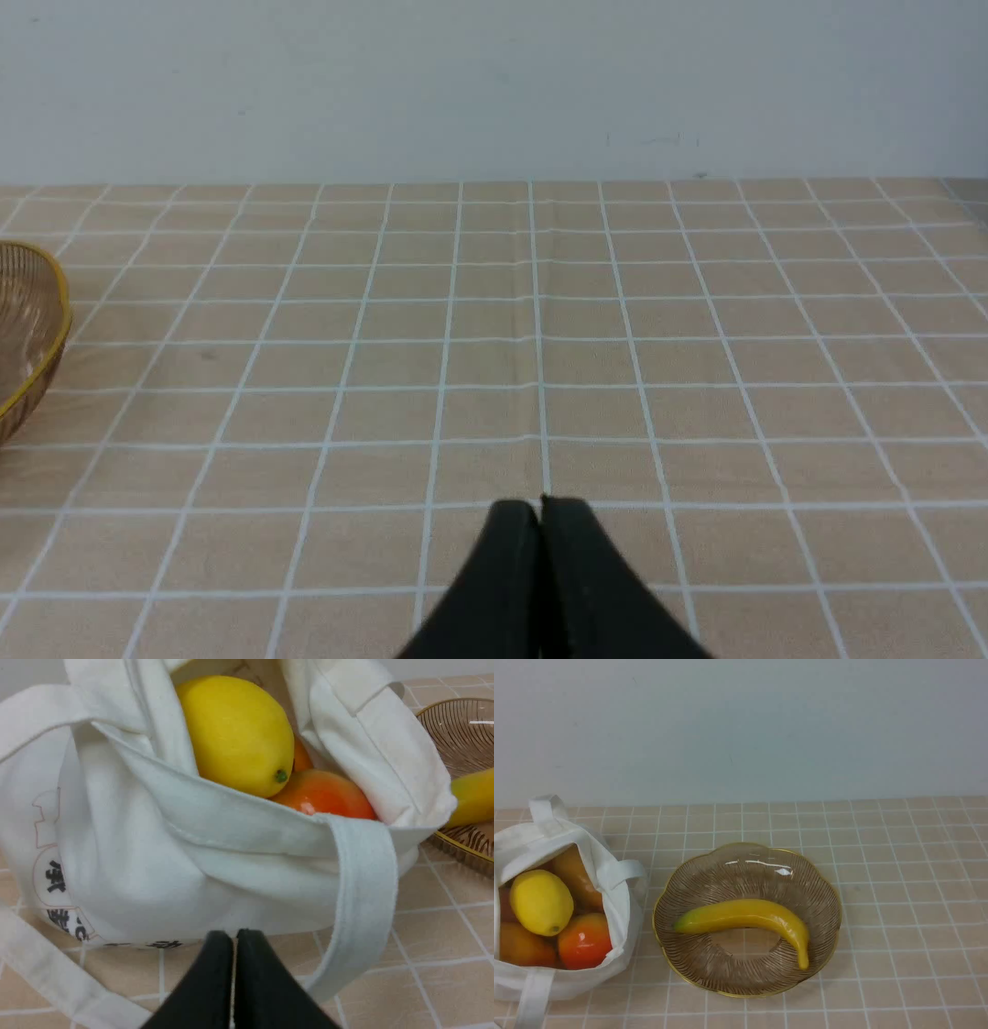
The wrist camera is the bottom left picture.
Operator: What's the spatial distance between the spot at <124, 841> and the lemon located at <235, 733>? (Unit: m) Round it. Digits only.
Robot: 0.08
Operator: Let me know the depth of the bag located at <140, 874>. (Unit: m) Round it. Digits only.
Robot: 0.20
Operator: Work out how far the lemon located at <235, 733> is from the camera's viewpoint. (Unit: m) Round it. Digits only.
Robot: 0.23
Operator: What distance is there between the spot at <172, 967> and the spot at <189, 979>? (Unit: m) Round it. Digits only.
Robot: 0.19
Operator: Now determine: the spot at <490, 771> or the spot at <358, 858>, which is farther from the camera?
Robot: spot at <490, 771>
